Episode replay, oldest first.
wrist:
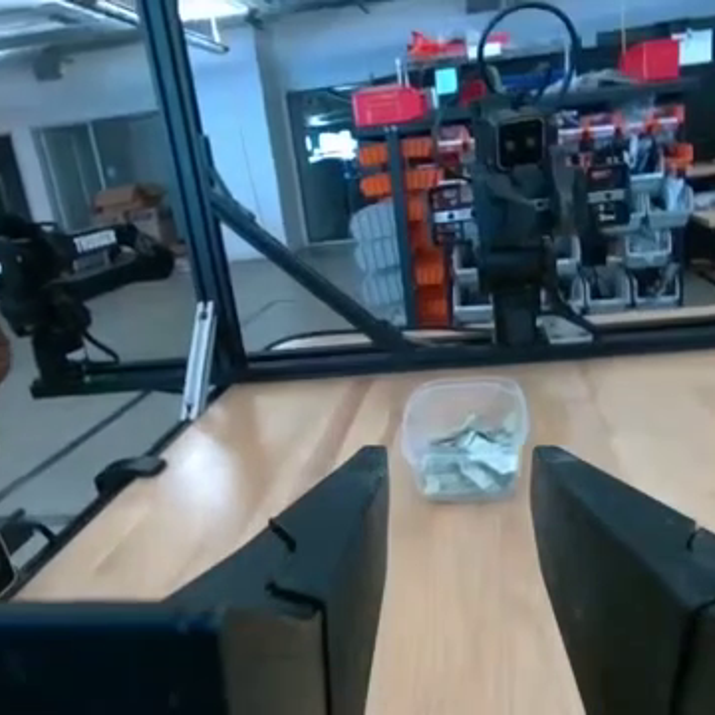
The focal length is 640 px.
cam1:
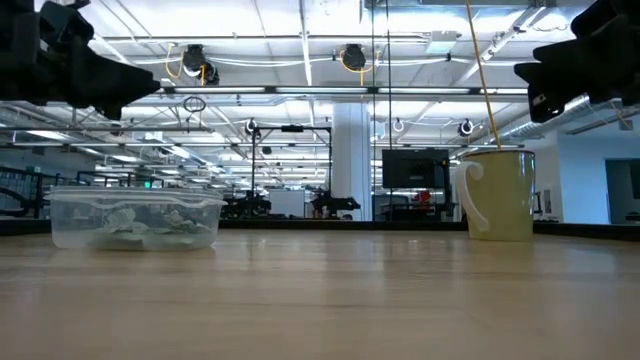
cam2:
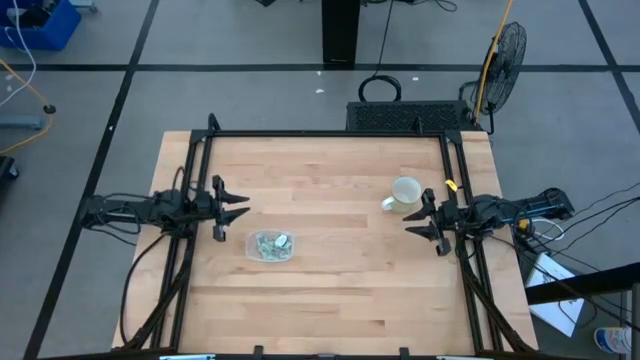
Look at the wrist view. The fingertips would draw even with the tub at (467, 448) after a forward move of thirty-four centimetres.
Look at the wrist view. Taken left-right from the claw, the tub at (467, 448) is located four centimetres right.
